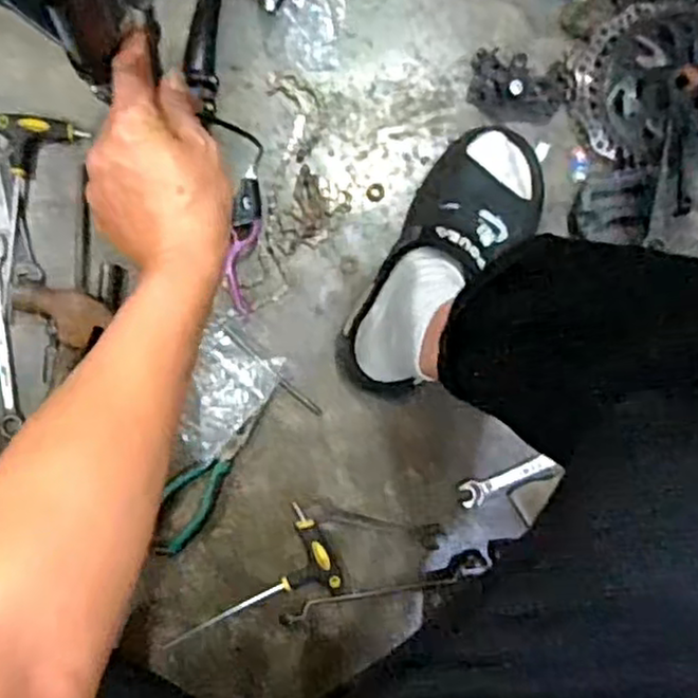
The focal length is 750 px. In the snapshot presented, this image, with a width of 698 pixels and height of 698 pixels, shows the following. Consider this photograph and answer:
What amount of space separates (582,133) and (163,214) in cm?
50.8

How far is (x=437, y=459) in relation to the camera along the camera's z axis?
0.784 metres

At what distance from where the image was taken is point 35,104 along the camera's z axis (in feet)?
2.423

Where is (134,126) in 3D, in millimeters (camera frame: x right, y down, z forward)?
(-124, -125, 416)

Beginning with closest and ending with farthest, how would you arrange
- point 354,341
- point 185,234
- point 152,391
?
point 152,391, point 185,234, point 354,341

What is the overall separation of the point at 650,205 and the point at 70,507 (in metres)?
0.638

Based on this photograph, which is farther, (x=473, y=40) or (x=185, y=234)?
(x=473, y=40)

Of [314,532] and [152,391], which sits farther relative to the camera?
[314,532]

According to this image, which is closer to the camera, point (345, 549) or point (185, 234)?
point (185, 234)

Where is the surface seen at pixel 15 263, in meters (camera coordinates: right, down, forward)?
(-0.355, -0.089, 0.747)

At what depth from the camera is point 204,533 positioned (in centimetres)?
76.2

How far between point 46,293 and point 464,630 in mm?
514

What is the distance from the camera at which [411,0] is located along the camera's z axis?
78.3 cm

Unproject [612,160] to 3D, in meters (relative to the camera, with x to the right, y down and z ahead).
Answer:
(0.247, -0.182, 0.789)

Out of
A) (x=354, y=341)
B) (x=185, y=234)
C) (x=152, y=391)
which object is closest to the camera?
(x=152, y=391)

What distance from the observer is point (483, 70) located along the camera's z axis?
0.769 metres

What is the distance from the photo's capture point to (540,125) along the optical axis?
2.590ft

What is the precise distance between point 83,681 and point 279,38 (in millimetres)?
656

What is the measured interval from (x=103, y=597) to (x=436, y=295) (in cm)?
40.7

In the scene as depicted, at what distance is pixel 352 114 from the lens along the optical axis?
0.785m

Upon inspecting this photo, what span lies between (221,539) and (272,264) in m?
0.291

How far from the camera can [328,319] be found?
0.777 m

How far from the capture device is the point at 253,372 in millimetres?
760
